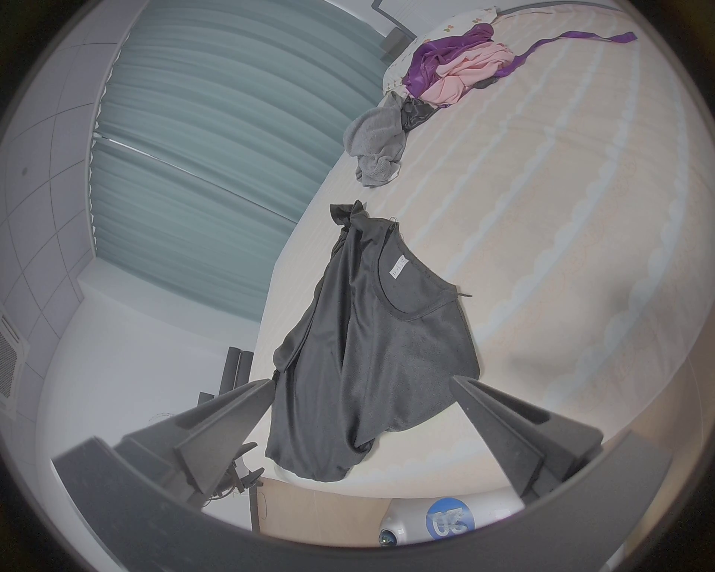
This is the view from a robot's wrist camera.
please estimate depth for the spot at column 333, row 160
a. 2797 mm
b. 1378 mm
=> b
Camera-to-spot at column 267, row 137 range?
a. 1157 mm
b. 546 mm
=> a
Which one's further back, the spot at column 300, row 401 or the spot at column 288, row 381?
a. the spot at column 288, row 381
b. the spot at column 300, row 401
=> a
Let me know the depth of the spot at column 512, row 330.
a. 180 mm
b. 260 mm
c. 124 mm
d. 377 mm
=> c
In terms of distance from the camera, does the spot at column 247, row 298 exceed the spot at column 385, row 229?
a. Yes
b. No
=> a
